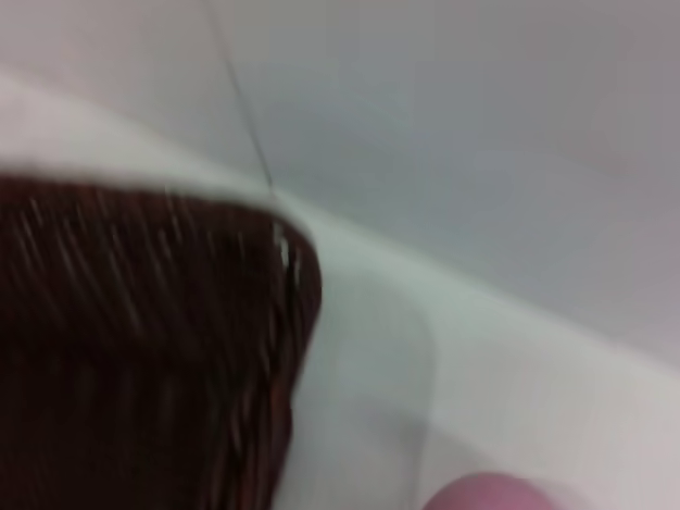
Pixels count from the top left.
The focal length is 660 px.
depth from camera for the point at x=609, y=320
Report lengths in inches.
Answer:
about 11.6 in
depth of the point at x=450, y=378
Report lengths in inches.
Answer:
about 12.1 in
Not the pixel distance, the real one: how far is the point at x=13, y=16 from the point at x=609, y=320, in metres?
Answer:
about 0.369 m
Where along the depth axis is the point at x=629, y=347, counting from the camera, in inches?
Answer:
about 11.9 in
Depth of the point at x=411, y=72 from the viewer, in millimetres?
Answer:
about 240 mm
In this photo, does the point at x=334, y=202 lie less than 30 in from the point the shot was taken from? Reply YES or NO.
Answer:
YES
